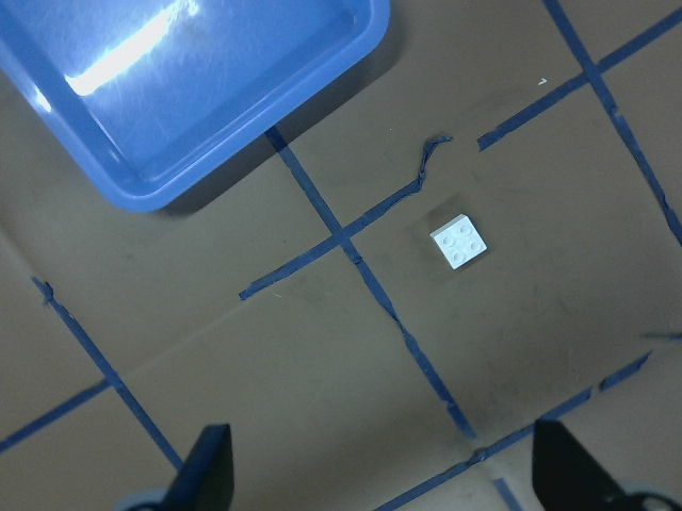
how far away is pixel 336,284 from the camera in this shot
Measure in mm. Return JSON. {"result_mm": 424}
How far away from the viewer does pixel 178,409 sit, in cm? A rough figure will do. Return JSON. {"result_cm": 44}
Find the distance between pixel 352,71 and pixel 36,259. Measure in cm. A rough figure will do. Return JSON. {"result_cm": 31}
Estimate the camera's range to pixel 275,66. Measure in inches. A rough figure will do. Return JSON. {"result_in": 15}
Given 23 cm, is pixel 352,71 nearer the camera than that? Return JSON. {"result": false}
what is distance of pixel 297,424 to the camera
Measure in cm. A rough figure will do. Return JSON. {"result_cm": 45}
